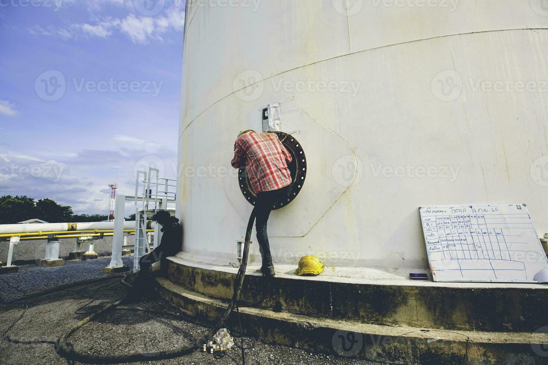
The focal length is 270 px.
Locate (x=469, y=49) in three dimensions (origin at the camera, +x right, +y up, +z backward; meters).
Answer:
(2.37, 1.61, -3.22)

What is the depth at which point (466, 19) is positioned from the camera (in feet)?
10.7

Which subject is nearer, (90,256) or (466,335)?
(466,335)

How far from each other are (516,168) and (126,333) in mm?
4978

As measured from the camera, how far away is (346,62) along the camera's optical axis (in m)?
3.54

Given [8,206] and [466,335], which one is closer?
[466,335]

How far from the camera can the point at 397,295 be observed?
261 cm

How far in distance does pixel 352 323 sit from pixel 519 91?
323 cm

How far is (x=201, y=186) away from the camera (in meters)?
4.82

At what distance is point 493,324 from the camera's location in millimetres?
2391

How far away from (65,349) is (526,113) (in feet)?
18.7

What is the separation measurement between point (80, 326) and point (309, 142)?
12.9 feet

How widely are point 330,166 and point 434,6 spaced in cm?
239

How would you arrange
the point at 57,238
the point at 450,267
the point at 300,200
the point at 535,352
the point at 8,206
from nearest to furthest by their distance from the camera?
the point at 535,352, the point at 450,267, the point at 300,200, the point at 57,238, the point at 8,206

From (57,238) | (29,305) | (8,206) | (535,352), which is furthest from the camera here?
(8,206)

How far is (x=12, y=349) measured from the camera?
9.90 feet

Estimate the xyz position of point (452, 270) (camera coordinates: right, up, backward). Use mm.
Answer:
(1834, -901, -2727)

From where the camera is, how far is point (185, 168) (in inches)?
221

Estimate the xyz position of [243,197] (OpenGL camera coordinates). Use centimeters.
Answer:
(-45, -23, -402)

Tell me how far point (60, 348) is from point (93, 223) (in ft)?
38.9

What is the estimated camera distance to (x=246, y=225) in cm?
395

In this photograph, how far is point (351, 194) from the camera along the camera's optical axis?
3.30 meters

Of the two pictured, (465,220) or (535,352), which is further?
(465,220)
